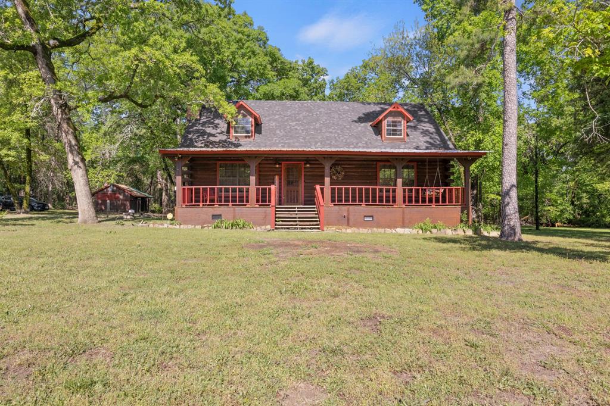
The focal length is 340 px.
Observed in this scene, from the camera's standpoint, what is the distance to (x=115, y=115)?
75.3 ft

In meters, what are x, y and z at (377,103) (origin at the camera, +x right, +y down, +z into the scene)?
(4.44, -6.13, 20.95)

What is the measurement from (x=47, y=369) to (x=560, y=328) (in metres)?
4.84

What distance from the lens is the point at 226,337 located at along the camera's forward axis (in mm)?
3328

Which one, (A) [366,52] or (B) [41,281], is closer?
(B) [41,281]

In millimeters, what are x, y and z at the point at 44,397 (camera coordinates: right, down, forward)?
(-1796, 1348, 2357)

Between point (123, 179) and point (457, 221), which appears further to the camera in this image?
point (123, 179)

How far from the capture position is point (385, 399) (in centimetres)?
241

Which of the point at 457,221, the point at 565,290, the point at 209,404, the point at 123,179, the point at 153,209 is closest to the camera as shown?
the point at 209,404

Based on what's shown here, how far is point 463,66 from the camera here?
1827cm

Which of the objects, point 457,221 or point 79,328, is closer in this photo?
point 79,328

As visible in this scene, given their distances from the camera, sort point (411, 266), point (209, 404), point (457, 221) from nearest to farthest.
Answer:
1. point (209, 404)
2. point (411, 266)
3. point (457, 221)

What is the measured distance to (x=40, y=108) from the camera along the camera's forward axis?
1434cm

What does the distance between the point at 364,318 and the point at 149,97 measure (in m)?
16.1

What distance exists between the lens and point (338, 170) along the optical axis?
17.8 m

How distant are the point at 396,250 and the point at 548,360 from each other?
219 inches

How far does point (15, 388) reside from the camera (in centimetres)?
246

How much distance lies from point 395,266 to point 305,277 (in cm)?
200

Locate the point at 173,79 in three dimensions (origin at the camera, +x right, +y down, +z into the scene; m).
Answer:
(-6.02, -5.67, 15.65)

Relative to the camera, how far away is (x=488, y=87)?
19172 millimetres

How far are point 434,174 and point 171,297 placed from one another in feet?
53.2

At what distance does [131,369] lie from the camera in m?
2.73

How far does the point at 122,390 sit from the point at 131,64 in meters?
15.0
